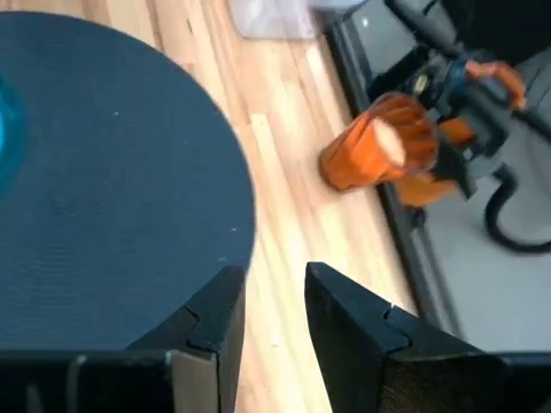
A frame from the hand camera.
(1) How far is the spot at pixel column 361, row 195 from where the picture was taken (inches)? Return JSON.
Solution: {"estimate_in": 19.7}
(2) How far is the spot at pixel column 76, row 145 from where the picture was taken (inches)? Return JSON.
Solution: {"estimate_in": 13.4}
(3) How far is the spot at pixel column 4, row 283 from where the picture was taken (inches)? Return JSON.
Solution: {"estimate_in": 11.2}
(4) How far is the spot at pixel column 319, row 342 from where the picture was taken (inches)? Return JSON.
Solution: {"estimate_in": 3.7}
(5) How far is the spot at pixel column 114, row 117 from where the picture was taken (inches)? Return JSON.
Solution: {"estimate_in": 14.4}
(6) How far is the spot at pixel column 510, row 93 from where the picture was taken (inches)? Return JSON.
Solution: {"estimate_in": 46.9}
